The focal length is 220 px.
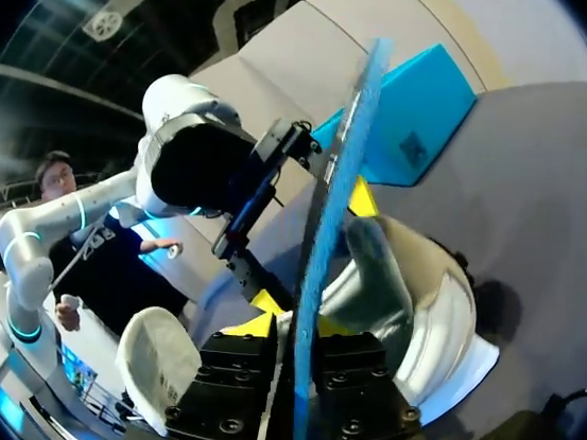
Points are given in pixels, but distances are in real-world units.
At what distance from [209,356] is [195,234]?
198.5 cm

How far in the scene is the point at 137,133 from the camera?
470.6 centimetres

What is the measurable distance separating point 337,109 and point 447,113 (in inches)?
62.52

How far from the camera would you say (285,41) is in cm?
145.2

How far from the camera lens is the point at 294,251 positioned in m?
0.462

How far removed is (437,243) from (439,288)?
149 mm

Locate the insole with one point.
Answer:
[334, 205]

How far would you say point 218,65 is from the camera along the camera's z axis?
145.4 cm

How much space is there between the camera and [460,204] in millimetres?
198

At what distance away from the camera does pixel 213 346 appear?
0.073m

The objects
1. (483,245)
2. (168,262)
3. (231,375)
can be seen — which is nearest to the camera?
(231,375)

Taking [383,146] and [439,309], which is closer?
[439,309]

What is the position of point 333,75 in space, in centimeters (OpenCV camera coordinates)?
(33.1, -120.5, 156.1)

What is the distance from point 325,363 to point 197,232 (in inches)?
78.93

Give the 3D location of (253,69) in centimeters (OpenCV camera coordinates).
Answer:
(-34.3, -129.7, 158.1)

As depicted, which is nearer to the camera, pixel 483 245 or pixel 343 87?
pixel 483 245

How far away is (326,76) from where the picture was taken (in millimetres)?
1571

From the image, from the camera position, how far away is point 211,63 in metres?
4.371
